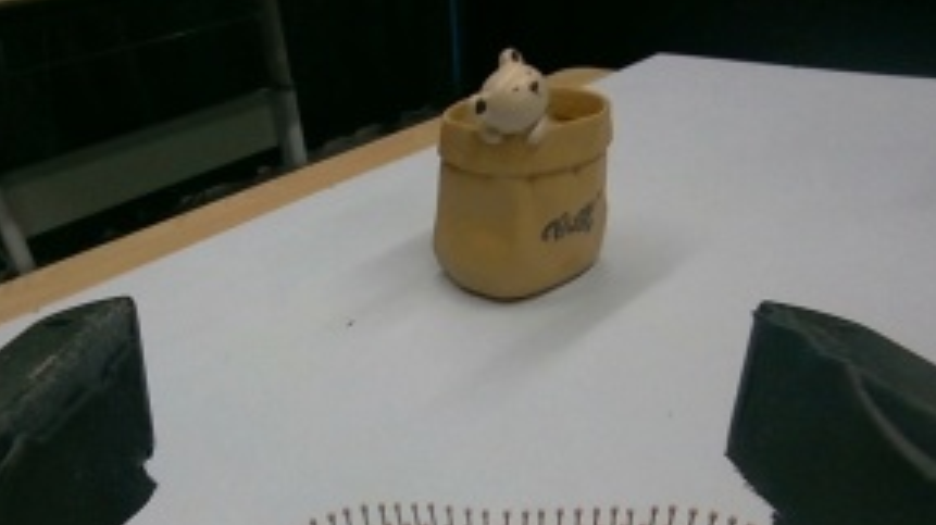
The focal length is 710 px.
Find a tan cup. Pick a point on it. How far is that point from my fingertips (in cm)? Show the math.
Where the fingertips would meet: at (458, 378), depth: about 11.2 cm
Tan cup: at (523, 194), depth: about 30.2 cm
Forward = object depth - fingertip depth = 30.2 - 11.2 = 19.0 cm
Right of the fingertips: about 4.5 cm
Down from the fingertips: about -7.5 cm
Straight-line distance = sqrt(forward^2 + right^2 + down^2) = sqrt(19.0^2 + 4.5^2 + (-7.5)^2) = 20.9 cm
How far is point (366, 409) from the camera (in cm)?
27.8
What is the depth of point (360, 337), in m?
0.321
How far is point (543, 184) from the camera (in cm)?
30.2
